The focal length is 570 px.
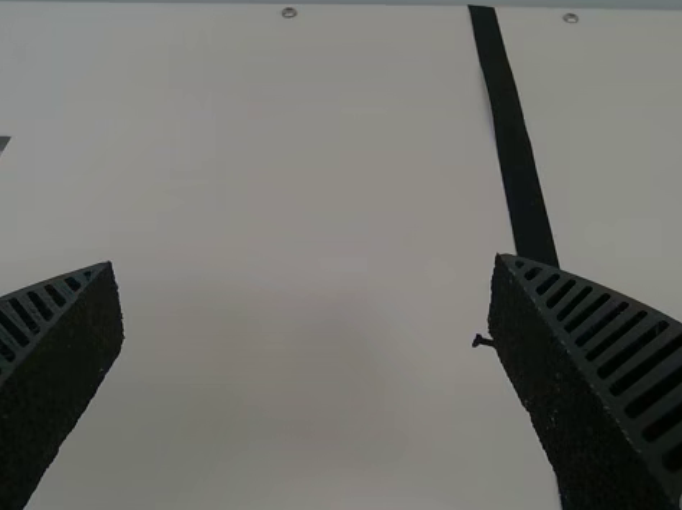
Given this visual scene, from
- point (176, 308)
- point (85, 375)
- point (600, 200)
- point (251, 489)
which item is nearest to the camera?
point (85, 375)

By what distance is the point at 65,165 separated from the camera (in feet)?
1.32

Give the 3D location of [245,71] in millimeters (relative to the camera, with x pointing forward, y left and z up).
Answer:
(474, 79, 152)

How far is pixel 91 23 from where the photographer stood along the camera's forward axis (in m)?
0.53

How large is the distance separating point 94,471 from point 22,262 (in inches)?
5.96

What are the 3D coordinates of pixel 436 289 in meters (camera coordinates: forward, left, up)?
(0.331, -0.056, -0.020)

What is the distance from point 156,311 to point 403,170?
0.621 ft

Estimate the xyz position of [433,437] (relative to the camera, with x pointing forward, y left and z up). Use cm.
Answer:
(27.3, -4.5, -9.0)

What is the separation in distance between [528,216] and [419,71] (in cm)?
17.4

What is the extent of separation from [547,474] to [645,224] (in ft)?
0.61

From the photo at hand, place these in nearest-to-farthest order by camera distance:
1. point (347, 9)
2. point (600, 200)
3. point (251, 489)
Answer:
point (251, 489), point (600, 200), point (347, 9)

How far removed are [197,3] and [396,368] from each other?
46.4cm

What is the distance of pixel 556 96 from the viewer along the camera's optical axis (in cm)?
44.8

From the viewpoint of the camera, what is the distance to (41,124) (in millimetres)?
434

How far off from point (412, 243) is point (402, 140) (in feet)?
0.33

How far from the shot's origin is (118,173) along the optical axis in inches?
15.63

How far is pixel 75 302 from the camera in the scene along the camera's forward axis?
0.10 metres

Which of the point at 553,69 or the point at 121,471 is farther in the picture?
the point at 553,69

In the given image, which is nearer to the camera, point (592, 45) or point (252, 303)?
point (252, 303)

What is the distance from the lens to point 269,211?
371 millimetres

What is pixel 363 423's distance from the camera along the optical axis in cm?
27.8

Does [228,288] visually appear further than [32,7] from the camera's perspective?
No

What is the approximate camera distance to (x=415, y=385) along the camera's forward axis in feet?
0.96
